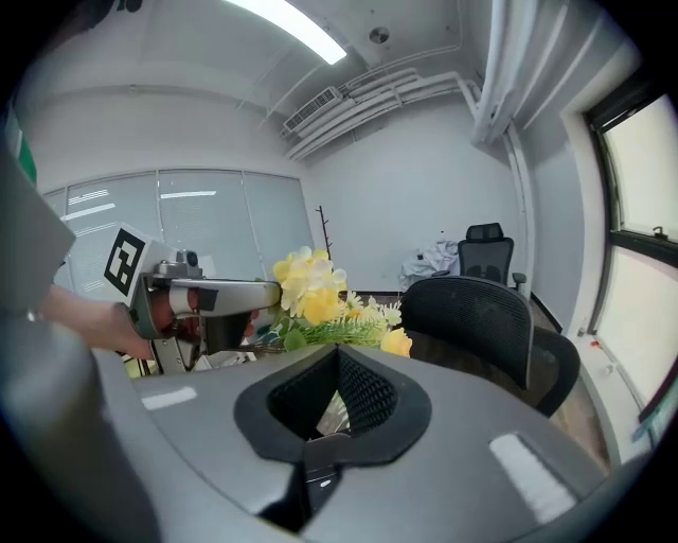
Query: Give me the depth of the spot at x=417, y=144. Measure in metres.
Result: 1.753 m.
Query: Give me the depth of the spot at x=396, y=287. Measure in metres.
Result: 2.533 m.
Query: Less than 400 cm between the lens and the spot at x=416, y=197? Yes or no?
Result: Yes.
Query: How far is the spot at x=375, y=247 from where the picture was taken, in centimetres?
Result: 254.5 cm.
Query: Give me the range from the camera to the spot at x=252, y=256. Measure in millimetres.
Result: 1998 mm.
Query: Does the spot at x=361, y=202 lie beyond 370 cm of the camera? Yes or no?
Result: No.
